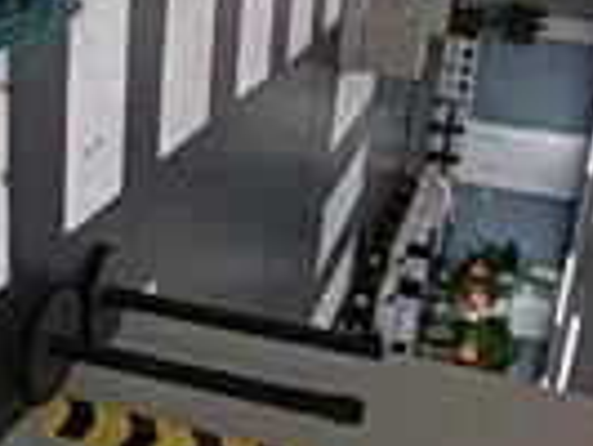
Can you tell if the spot at (225,238) is more than 10 meters away from the camera? (yes/no)

No

Depth of the spot at (577,425) from the viewer, in meters? Leave out the unit.

3.01

Distance of the spot at (193,399) relative to the spot at (33,385), in meters? Leave out the unit.

0.47

camera to the spot at (193,399) distance pls
(in meters) Leave out the unit.

2.79

How far does the spot at (95,104) lie from the point of view of this shot, in meters? Leave out the unit.

2.71

